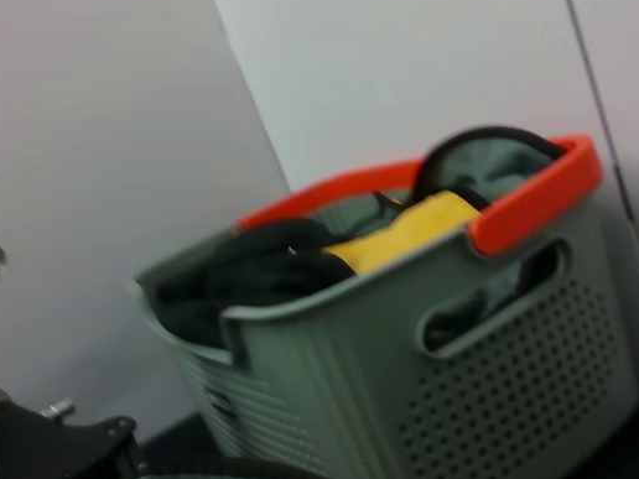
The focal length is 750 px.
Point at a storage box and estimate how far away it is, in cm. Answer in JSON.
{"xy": [414, 366], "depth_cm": 44.0}
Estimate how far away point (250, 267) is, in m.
0.53
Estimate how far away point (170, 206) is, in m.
0.83
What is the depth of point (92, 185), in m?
0.79
